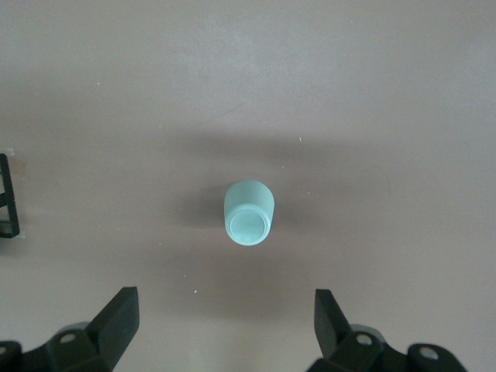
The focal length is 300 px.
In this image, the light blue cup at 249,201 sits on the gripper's right.
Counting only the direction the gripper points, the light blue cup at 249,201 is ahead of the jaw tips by 9 inches.
